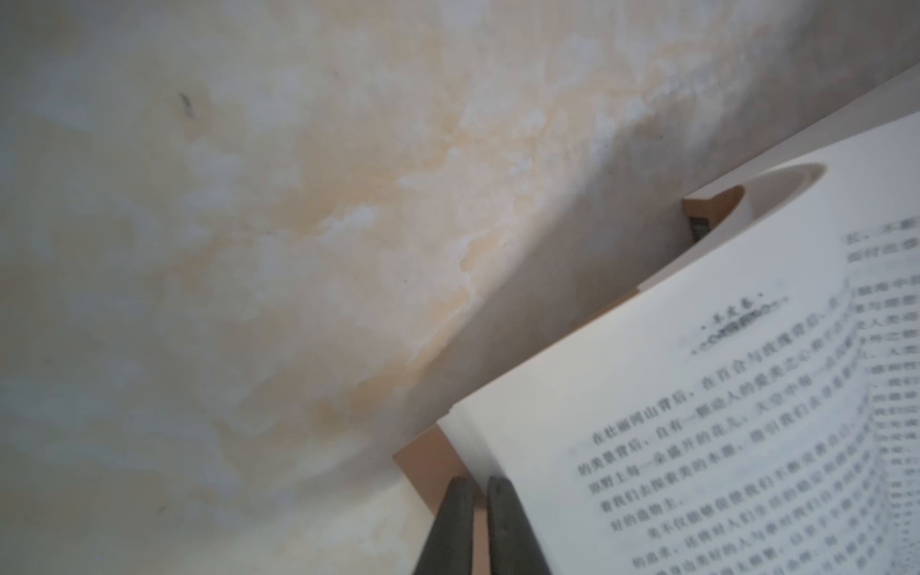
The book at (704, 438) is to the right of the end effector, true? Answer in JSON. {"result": true}
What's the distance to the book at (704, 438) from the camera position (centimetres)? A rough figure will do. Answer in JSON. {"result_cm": 8}
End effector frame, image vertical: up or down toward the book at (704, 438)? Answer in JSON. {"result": "up"}
